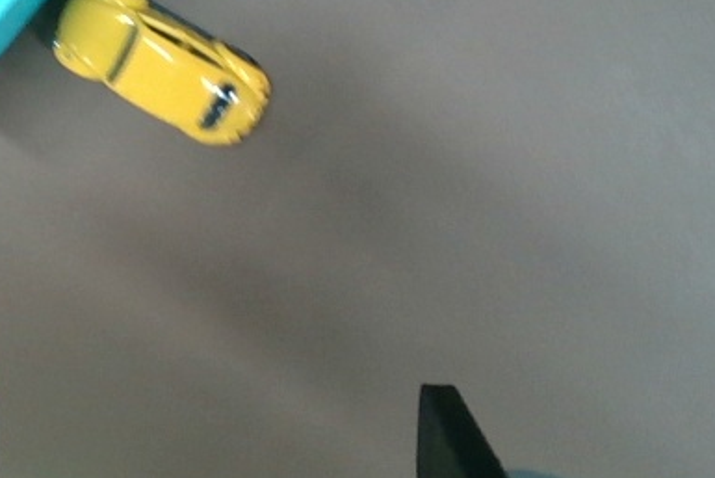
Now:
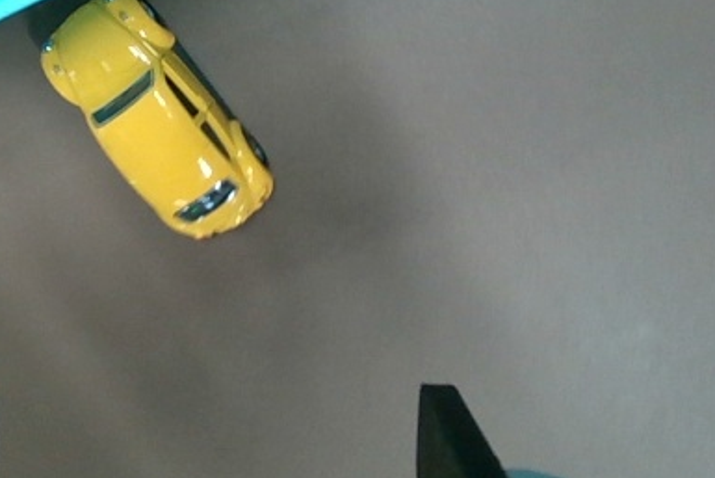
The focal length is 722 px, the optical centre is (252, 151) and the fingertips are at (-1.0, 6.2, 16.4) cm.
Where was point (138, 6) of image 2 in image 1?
out of view
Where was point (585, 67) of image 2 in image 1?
out of view
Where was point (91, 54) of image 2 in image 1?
[89, 34]
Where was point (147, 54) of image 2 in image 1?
[129, 16]
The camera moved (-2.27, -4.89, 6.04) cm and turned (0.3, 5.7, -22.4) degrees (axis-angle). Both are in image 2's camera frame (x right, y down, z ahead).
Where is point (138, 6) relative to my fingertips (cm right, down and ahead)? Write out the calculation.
In image 1: out of view, so can't triangulate
Depth by eye ≈ 27.2 cm
Right of the camera = (x - centre x) · depth / focal length = (138 - 252) · 27.2 / 722 = -4.3 cm
Down from the camera = (y - centre y) · depth / focal length = (6 - 151) · 27.2 / 722 = -5.5 cm
From the fingertips = (right, down, depth) - fingertips = (-4.3, -5.5, 27.2) - (-1.0, 6.2, 16.4) = (-3.3, -11.7, 10.8) cm
Between the fingers? no
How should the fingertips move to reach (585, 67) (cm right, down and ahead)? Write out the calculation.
In image 1: out of view, so can't triangulate
Depth by eye ≈ 28.4 cm
Right of the camera = (x - centre x) · depth / focal length = (585 - 252) · 28.4 / 722 = 13.1 cm
Down from the camera = (y - centre y) · depth / focal length = (67 - 151) · 28.4 / 722 = -3.3 cm
From the fingertips = (right, down, depth) - fingertips = (13.1, -3.3, 28.4) - (-1.0, 6.2, 16.4) = (14.1, -9.5, 12.0) cm
Between the fingers? no
